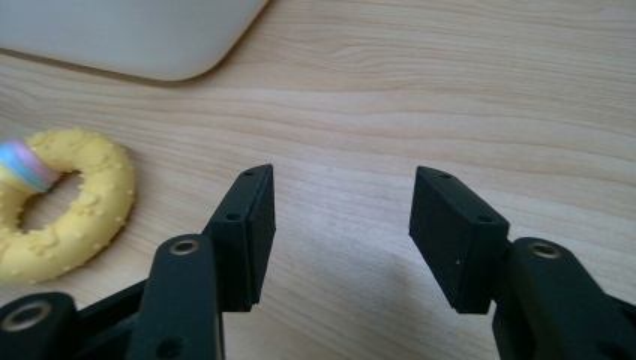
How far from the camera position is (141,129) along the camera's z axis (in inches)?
6.74

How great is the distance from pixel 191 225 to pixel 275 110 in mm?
71

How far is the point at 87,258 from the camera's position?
0.128 meters

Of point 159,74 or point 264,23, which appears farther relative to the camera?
point 264,23

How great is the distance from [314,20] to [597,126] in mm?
164

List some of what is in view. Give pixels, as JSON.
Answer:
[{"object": "ring toy", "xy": [63, 203]}]

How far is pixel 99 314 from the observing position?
61 mm

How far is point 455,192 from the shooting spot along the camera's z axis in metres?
0.085

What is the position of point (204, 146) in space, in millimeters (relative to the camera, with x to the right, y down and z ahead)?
(-56, -17, 161)

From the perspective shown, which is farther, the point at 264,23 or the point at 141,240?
the point at 264,23

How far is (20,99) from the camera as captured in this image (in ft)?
0.633

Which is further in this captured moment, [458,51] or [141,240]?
[458,51]

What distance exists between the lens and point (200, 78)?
18.8 centimetres

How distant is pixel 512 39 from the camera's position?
0.183m

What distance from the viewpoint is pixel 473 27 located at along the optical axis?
192 mm

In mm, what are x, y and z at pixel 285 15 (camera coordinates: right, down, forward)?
(-21, -108, 214)

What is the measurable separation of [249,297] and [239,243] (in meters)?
0.014

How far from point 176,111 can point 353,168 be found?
102mm
